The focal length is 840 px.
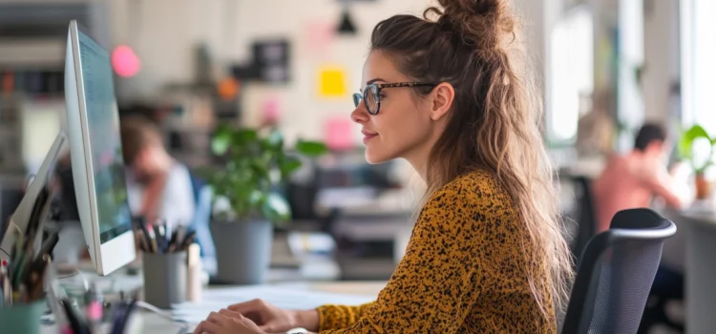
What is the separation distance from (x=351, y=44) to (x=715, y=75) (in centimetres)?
380

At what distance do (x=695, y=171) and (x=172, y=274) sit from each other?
11.3 feet

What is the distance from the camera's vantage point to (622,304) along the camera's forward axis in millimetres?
1028

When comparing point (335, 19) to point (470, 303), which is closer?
point (470, 303)

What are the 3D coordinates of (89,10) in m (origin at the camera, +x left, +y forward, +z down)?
(2.60, 8.12, -1.51)

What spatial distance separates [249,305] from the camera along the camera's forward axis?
4.88 ft

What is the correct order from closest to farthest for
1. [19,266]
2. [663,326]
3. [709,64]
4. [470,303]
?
[19,266] < [470,303] < [663,326] < [709,64]

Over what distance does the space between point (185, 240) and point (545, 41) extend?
21.6 ft

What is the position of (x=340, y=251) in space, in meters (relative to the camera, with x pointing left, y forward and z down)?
(0.12, 5.80, 0.59)

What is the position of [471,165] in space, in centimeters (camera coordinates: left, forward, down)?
(-18, 133, 0)

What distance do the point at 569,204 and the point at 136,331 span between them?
4.88 meters

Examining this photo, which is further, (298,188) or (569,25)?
(569,25)

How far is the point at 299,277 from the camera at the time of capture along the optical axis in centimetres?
253

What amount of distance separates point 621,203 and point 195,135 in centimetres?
457

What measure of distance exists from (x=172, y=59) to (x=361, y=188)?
256cm

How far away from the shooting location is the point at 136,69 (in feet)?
26.8

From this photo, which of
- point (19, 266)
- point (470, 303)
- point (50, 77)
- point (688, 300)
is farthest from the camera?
point (50, 77)

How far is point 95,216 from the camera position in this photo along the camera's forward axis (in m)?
1.38

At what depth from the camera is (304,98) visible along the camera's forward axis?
8344mm

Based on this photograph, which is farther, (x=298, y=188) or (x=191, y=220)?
(x=298, y=188)

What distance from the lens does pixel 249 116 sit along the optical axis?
831 centimetres

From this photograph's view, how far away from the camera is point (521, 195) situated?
129 centimetres

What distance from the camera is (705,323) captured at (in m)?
3.33
